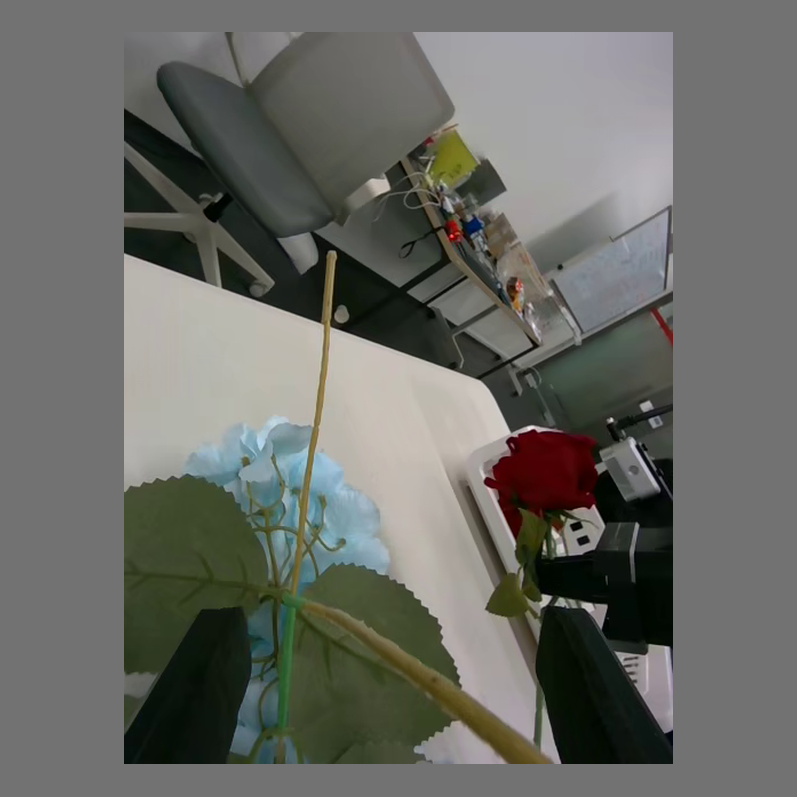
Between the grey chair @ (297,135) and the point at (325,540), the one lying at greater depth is the grey chair @ (297,135).
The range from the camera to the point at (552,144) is 2.42 m.
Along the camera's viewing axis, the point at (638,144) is 2.66 m out.
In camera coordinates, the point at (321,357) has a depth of 0.47 m.
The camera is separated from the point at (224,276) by 1.60 m.
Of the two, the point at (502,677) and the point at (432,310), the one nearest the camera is the point at (502,677).
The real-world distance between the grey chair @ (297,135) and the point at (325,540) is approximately 1.53 m.
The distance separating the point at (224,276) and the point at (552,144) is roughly 1.93 m.
